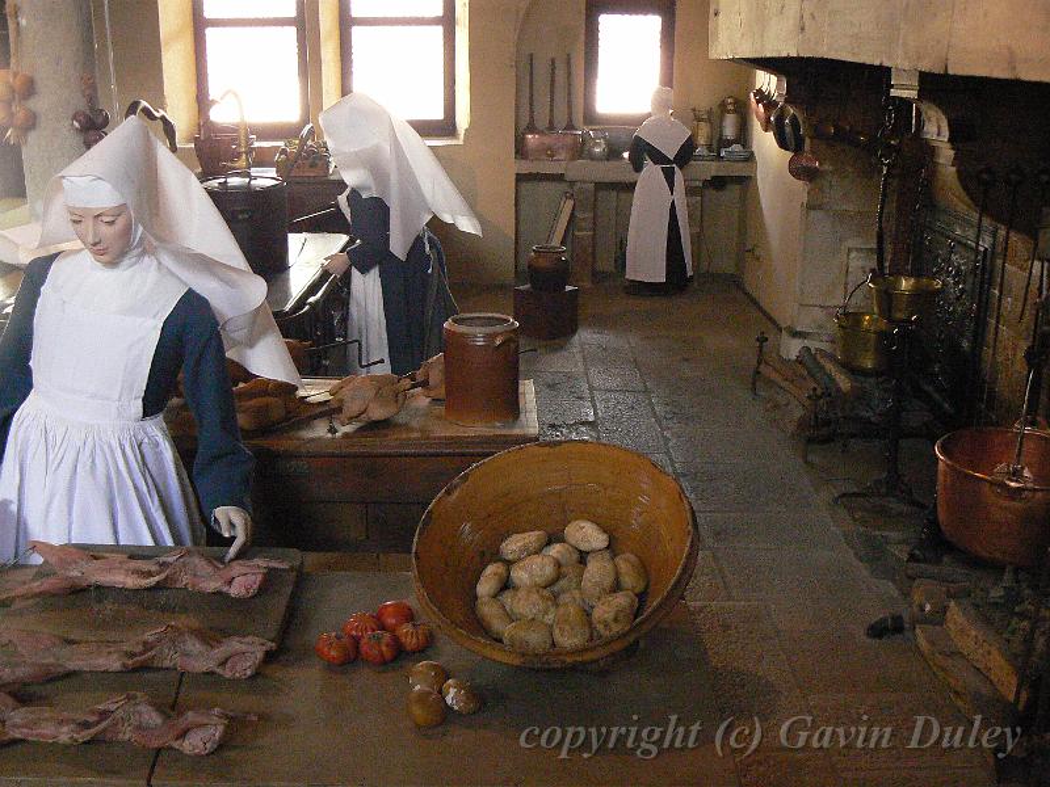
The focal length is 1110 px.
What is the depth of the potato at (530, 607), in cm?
208.2
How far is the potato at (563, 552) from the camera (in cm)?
223.2
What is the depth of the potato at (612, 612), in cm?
201.6
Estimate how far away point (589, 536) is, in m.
2.266
